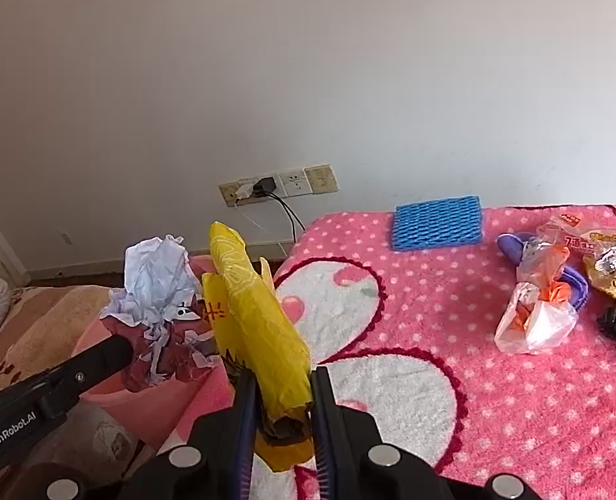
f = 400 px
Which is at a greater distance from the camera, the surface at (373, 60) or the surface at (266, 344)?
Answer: The surface at (373, 60)
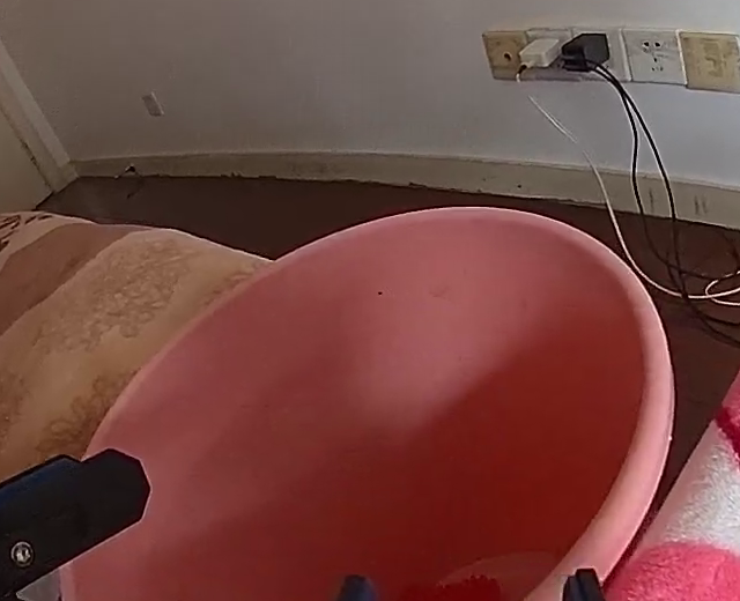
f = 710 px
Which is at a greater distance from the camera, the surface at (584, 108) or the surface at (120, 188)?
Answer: The surface at (120, 188)
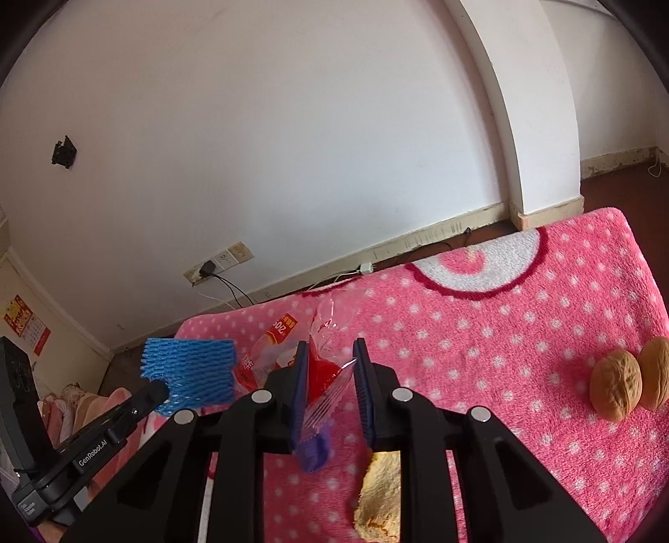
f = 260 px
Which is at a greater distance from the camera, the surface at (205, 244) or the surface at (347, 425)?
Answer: The surface at (205, 244)
